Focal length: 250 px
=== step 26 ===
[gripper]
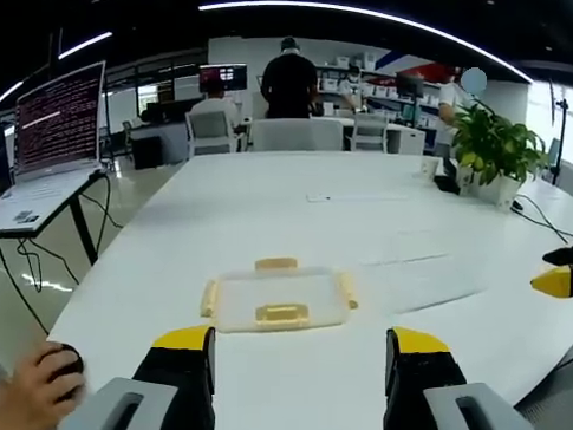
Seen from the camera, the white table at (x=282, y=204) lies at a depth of 0.60 m.
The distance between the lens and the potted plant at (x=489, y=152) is 0.56 m.
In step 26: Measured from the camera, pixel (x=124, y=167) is 4.05 m away.
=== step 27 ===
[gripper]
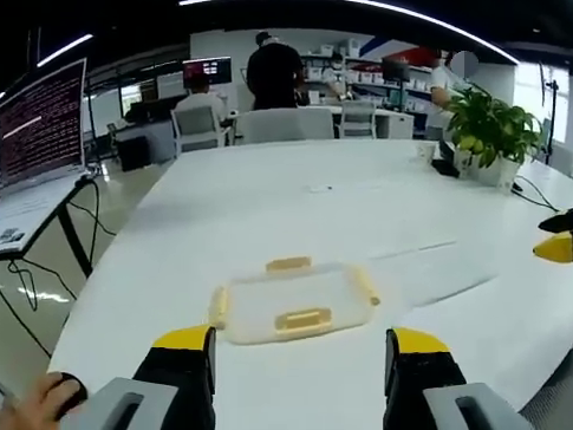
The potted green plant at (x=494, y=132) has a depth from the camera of 0.53 m.
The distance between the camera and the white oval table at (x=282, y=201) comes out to 0.55 m.
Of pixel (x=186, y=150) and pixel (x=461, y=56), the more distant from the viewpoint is pixel (x=186, y=150).
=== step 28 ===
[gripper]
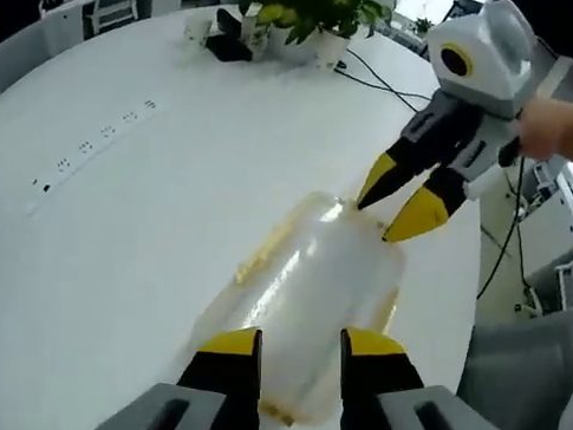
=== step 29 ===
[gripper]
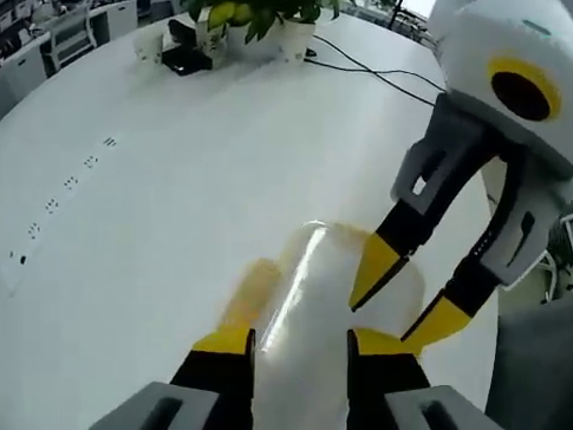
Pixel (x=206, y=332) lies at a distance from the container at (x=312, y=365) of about 0.09 m.
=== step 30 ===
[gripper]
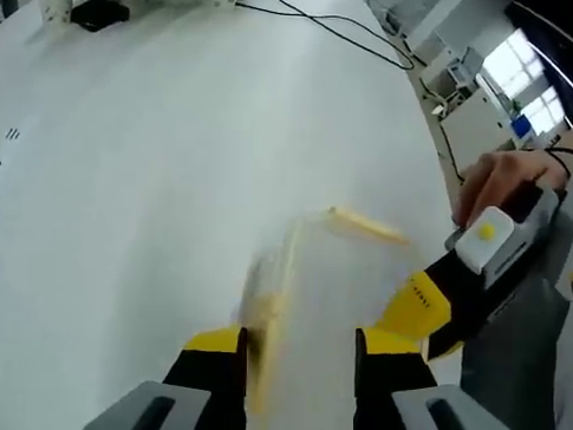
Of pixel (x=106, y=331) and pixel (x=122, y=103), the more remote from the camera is pixel (x=122, y=103).
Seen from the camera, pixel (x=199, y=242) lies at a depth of 0.18 m.
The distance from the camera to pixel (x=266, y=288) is 0.19 m.
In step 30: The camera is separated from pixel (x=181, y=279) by 0.17 m.
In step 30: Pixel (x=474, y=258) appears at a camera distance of 0.09 m.
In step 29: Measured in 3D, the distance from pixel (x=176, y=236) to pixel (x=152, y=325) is 0.09 m.
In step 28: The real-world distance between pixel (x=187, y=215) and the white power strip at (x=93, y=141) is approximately 0.20 m.
